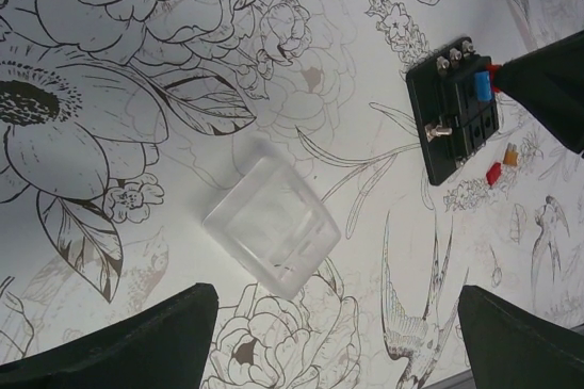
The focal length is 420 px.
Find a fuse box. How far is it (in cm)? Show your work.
Location: (453, 115)
Edges: (443, 48), (468, 158)
Size in the image = sqrt((468 - 443)**2 + (158 - 48)**2) = 113 px
True size ~ 7.6 cm
Depth = focal length * true size / size in the image = 420 * 7.6 / 113 = 28.2 cm
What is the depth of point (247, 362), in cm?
23.6
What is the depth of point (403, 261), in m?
0.310
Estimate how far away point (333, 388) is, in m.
0.289
